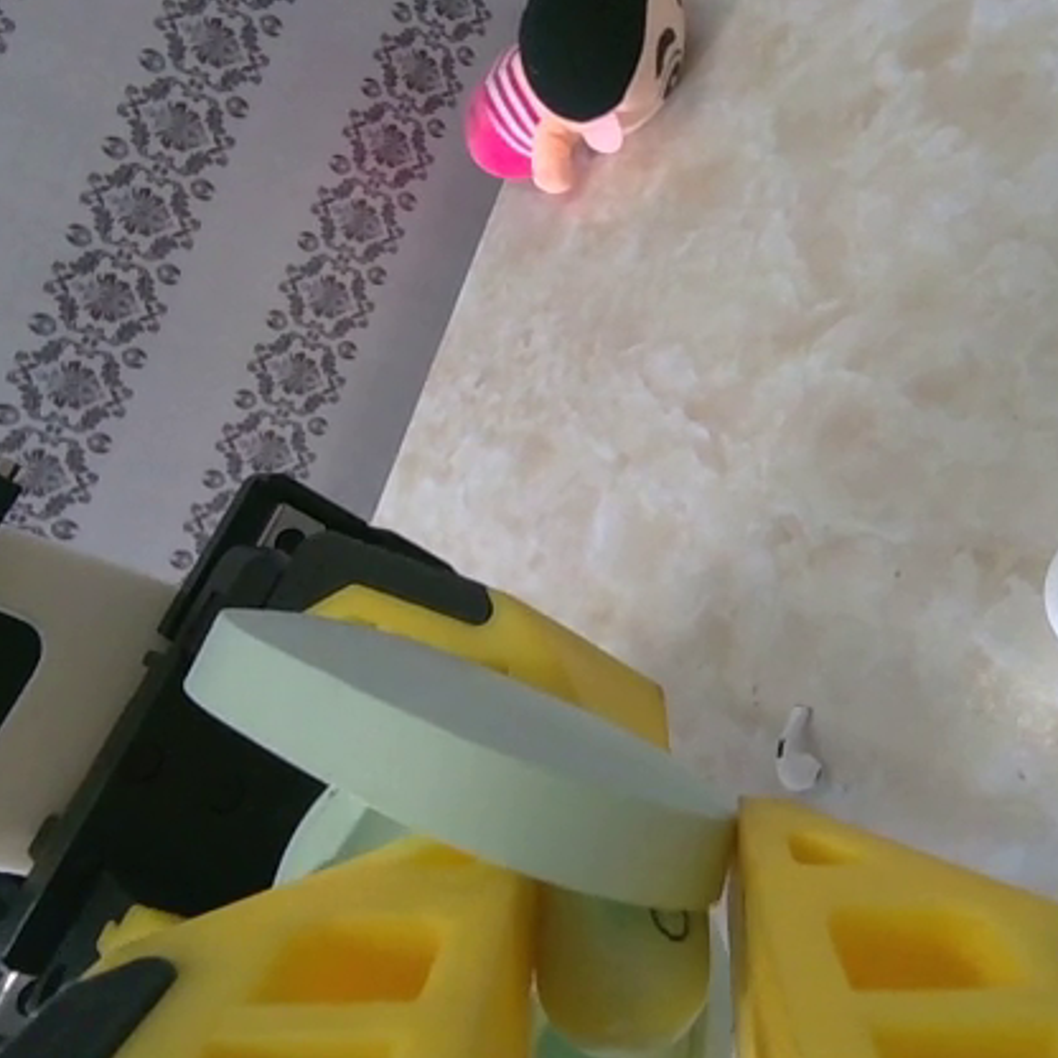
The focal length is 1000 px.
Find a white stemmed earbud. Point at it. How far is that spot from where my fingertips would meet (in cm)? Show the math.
Where the fingertips would meet: pixel (635, 851), depth ≈ 9.3 cm
White stemmed earbud: pixel (799, 769), depth ≈ 38.5 cm
Ahead = object depth − fingertip depth = 38.5 − 9.3 = 29.2 cm
Right of the fingertips ≈ 6.5 cm
Down from the fingertips ≈ 7.9 cm
Total distance = √(ahead² + right² + down²) = √(29.2² + 6.5² + 7.9²) = 30.9 cm
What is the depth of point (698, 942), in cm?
10.2
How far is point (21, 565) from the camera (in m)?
0.155
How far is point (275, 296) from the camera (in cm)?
70.2
